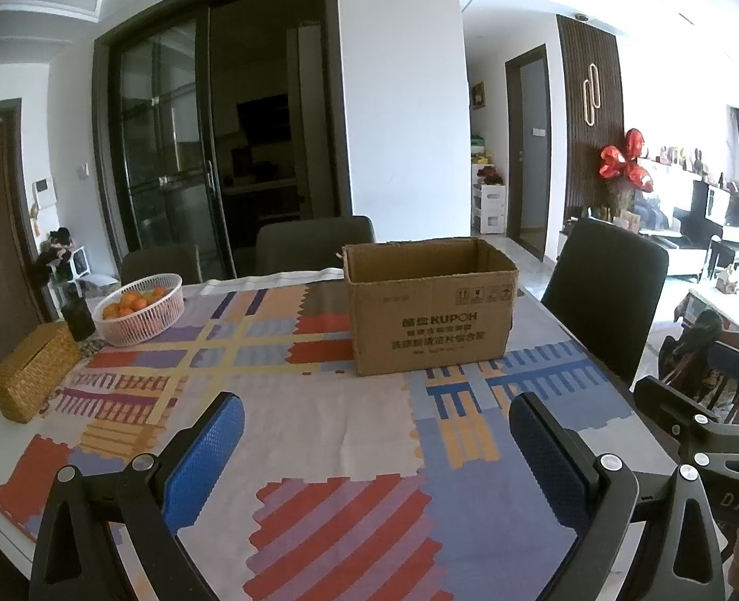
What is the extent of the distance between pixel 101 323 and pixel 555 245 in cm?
297.0

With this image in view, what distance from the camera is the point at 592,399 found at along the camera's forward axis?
0.352m

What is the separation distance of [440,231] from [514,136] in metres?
2.408

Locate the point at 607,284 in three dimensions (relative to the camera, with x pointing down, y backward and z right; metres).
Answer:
(-0.046, -0.702, 0.644)

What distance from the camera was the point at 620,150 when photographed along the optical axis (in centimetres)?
192.2

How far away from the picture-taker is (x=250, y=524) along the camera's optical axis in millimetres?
249

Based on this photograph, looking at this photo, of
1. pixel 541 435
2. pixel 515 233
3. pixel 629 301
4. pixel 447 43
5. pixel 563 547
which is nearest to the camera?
pixel 541 435

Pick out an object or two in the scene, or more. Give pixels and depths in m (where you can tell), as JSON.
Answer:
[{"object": "brown cardboard box", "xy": [430, 308], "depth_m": 0.404}, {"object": "white basket", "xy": [142, 308], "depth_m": 0.570}, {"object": "woven straw box", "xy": [32, 371]}, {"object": "table", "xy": [328, 419], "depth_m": 0.383}]

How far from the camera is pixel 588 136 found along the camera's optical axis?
1913 mm

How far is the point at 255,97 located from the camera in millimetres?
1445

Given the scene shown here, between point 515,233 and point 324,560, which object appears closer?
point 324,560

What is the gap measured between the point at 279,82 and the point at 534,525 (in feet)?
6.416

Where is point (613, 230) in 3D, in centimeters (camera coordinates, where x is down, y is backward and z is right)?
(-19.7, -69.7, 68.1)

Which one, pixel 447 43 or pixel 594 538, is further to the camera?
pixel 447 43

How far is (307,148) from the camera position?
1.559 m

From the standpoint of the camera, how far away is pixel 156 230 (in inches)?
64.40

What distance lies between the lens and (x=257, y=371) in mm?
476

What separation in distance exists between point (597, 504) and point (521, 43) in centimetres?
371.4
